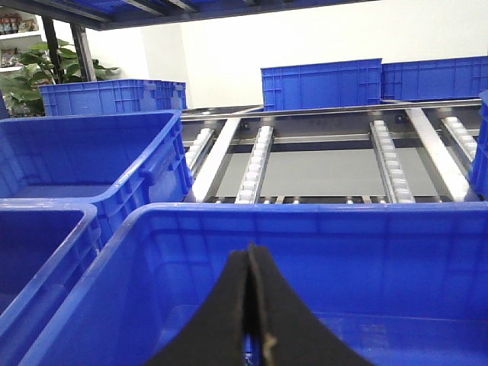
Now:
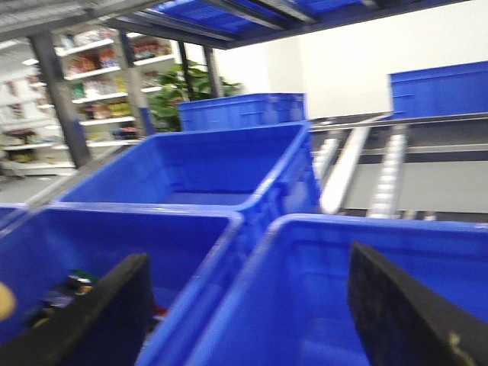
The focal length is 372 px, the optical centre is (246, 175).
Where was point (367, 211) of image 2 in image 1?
[235, 198]
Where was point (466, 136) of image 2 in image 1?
[322, 129]
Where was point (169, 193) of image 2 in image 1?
[23, 186]
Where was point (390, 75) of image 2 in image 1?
[261, 70]
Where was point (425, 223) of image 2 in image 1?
[273, 206]
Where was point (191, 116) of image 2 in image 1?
[56, 100]
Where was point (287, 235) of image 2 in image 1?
[146, 225]
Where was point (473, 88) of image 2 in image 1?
[330, 86]
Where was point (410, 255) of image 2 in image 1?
[260, 237]
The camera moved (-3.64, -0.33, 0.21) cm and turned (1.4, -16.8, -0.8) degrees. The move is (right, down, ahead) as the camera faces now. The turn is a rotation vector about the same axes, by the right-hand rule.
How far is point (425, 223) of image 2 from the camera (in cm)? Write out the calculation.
Same point in image 1: (273, 206)
Lens distortion: small
Without the rotation = (273, 206) rotated by (-1.4, 16.8, 0.8) degrees = (388, 219)
Disparity in x = 388 - 425 = -37 px
Pixels from centre = 388 - 246 = 142 px
Depth = (focal length * move right - pixels from centre * move ahead) / disparity = (372 * (-3.64) - 142 * 0.21) / (-37) = (-1354.08 - 29.82) / (-37) = -1383.9 / (-37) = 37.4 cm
